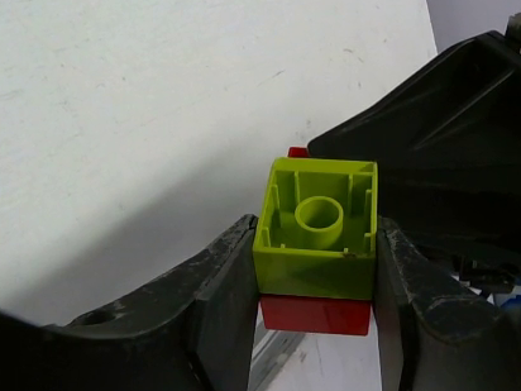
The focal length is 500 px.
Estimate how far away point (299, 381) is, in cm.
40.1
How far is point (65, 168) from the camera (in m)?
0.250
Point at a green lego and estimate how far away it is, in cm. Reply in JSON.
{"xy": [315, 235], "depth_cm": 13.3}
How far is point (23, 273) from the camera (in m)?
0.232
